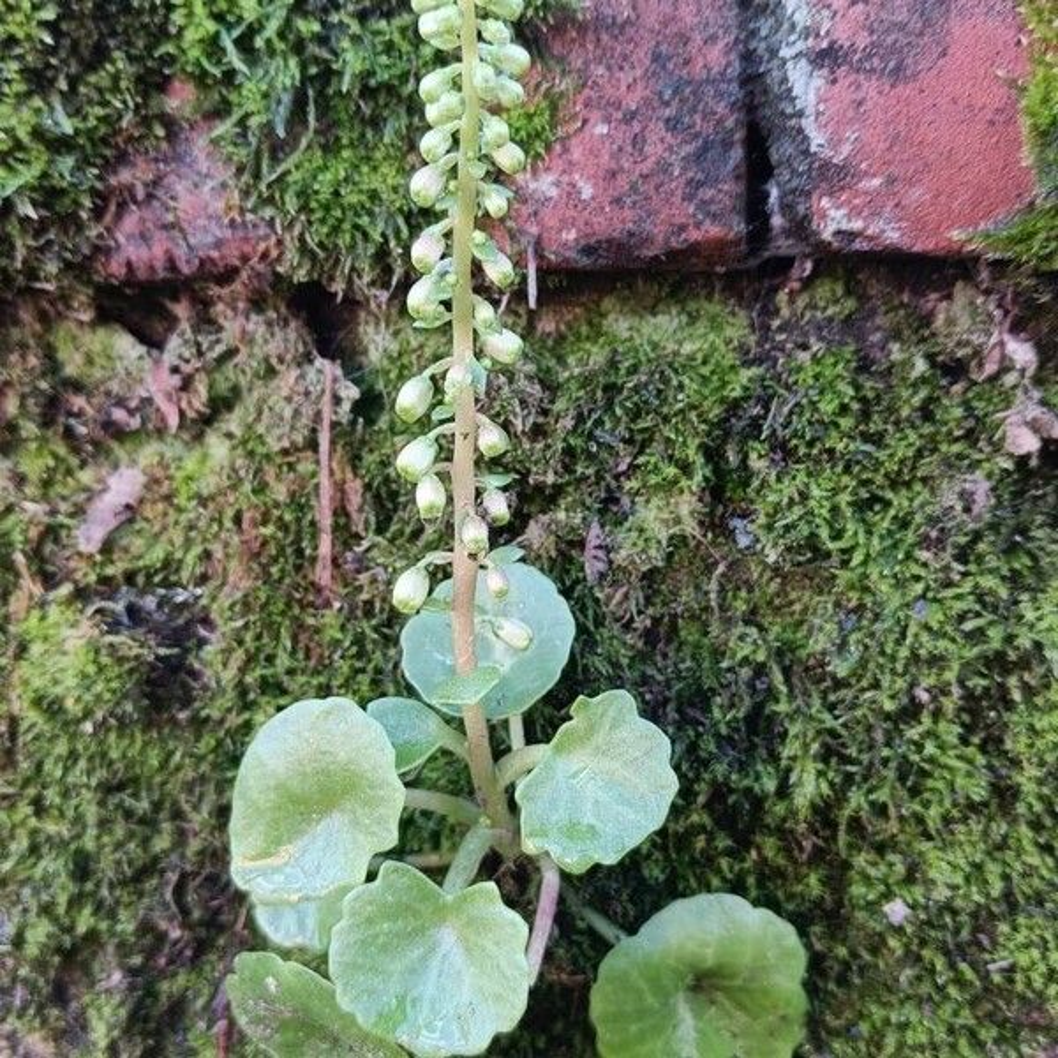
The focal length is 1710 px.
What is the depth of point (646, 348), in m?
0.411
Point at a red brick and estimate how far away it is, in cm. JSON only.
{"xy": [178, 216], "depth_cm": 40.2}
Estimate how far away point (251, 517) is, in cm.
41.6
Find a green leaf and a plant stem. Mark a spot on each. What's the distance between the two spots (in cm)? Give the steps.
Green leaf: at (312, 803), depth ≈ 35.6 cm
Plant stem: at (543, 914), depth ≈ 36.7 cm
Gap across the image ≈ 5.4 cm
Depth gap = 36.7 − 35.6 = 1.1 cm
Total distance = √(gap across the image² + depth gap²) = √(5.4² + 1.1²) = 5.5 cm
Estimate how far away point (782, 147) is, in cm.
38.8
